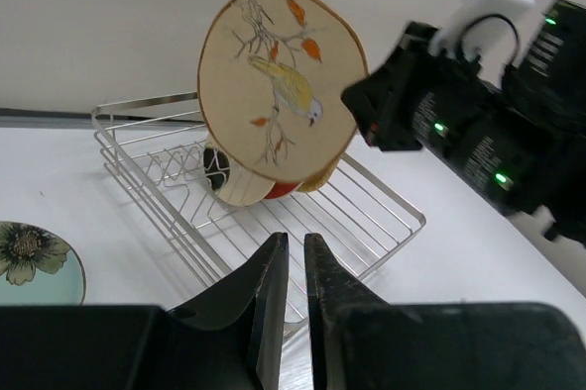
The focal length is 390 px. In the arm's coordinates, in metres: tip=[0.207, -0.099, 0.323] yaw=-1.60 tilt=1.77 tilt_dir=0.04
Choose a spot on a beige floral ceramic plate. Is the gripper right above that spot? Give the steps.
Beige floral ceramic plate: pixel (280, 57)
Spot straight below the gripper: below the image
Error right in the image ≈ -0.015 m
Error up in the image ≈ 0.302 m
Image right, in the arm's axes = (cos(yaw), sin(yaw)) = (cos(-1.60), sin(-1.60)) = (-0.029, -1.000)
Image up, in the arm's axes = (-sin(yaw), cos(yaw)) = (1.000, -0.029)
Move = error right × image right + error up × image up = -0.015 × (-0.029, -1.000) + 0.302 × (1.000, -0.029) = (0.302, 0.006) m
New position = tip + move = (0.207, -0.099) + (0.302, 0.006) = (0.509, -0.093) m
Length of the move = √(0.302² + 0.006²) = 0.302 m
Lined up (within 0.02 m)? 0.302 ≥ 0.02, so no
